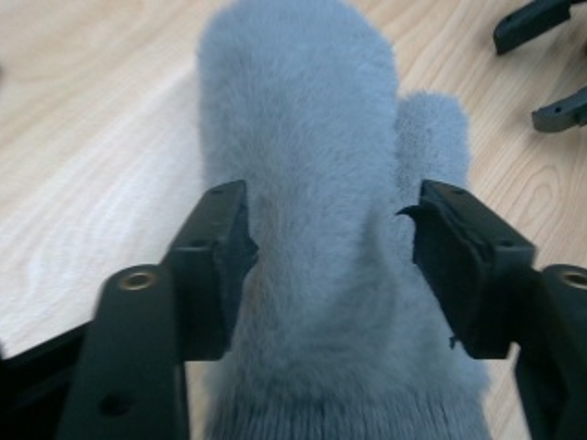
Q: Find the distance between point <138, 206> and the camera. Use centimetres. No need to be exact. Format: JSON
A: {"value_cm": 18}
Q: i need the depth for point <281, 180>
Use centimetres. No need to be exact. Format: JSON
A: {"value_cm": 15}
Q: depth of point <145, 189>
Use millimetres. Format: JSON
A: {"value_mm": 184}
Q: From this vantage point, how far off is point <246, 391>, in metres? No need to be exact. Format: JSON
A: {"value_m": 0.11}
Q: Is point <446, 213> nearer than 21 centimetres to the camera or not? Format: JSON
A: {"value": true}
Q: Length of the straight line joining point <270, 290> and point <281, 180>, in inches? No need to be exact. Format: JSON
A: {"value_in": 2}
